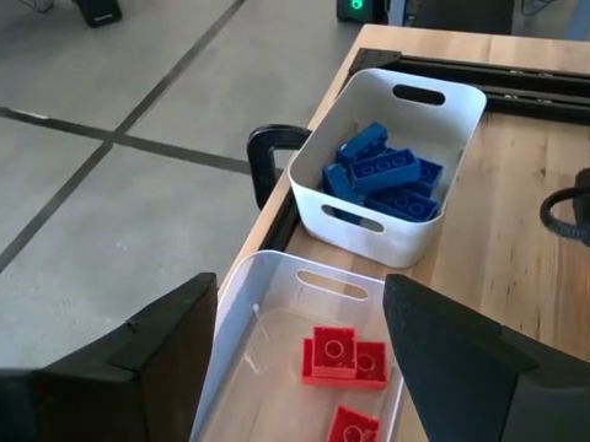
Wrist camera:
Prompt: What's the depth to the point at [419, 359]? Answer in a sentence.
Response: That's 0.089 m.

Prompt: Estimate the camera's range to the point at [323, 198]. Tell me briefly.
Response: Approximately 0.340 m.

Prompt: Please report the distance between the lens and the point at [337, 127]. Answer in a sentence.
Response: I'd say 0.428 m.

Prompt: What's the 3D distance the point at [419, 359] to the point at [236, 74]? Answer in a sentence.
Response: I get 2.307 m.

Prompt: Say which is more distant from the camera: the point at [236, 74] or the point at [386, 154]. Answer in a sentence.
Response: The point at [236, 74] is the farther one.

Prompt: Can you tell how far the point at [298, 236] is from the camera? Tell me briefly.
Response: Depth: 0.410 m.

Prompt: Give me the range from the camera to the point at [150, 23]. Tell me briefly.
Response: Somewhere near 2.700 m.

